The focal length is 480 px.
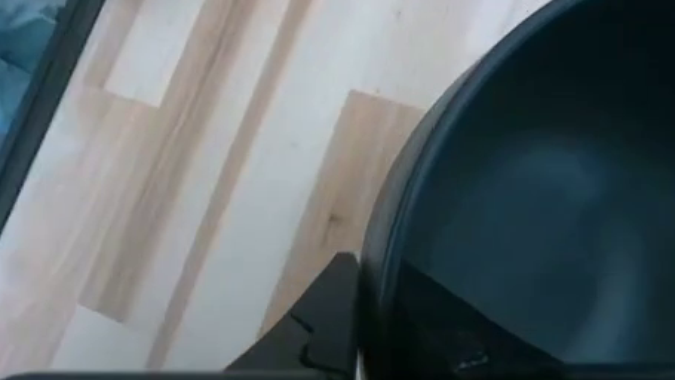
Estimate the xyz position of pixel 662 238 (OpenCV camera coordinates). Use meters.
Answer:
(0.091, 0.013, 0.138)

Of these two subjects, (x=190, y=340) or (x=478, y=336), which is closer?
(x=478, y=336)

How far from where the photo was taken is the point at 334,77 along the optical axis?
22.6 centimetres

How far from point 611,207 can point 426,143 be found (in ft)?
0.27

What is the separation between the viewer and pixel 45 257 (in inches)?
8.95

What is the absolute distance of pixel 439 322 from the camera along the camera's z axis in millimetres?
72

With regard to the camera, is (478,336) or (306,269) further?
(306,269)

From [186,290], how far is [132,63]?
0.387 ft

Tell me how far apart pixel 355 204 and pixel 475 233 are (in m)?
0.09

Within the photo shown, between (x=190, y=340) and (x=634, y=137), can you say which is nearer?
(x=634, y=137)

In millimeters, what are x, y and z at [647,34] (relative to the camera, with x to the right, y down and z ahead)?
(71, -36, 113)

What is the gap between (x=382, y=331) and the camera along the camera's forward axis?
0.08 meters

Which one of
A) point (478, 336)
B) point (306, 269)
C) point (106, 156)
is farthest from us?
point (106, 156)

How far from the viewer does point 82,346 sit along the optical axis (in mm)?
217

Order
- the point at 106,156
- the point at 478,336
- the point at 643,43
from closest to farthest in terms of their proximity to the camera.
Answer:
the point at 478,336, the point at 643,43, the point at 106,156

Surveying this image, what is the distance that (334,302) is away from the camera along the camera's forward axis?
78 mm

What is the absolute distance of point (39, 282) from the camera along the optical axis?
0.23m

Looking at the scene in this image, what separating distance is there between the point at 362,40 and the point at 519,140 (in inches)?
4.74

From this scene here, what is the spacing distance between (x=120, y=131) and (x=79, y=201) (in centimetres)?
4.0

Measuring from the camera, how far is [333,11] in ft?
0.76

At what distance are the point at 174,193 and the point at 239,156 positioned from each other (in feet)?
0.12

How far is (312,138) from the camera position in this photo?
0.729 feet

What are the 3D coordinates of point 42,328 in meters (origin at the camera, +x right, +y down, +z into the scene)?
(-0.140, 0.066, 0.221)
